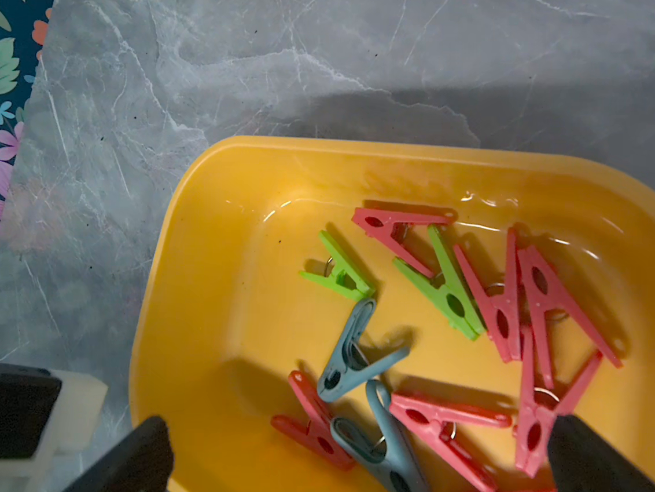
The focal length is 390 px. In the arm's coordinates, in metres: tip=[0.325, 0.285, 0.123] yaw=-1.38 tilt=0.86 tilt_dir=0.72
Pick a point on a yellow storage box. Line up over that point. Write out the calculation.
Yellow storage box: pixel (210, 248)
Spot straight below the gripper: (466, 382)
Gap right in the image ≈ -0.142 m
Gap up in the image ≈ 0.065 m
Image right, in the arm's axes = (cos(yaw), sin(yaw)) = (cos(-1.38), sin(-1.38)) = (0.190, -0.982)
Image up, in the arm's axes = (-sin(yaw), cos(yaw)) = (0.982, 0.190)
Move = gap right · image right + gap up · image up = -0.142 · (0.190, -0.982) + 0.065 · (0.982, 0.190) = (0.037, 0.152) m
Target = tip + move = (0.325, 0.285) + (0.037, 0.152) = (0.362, 0.437) m
Length of the move = √(0.037² + 0.152²) = 0.156 m
Lined up before moving (within 0.02 m)? 0.156 ≥ 0.02, so no
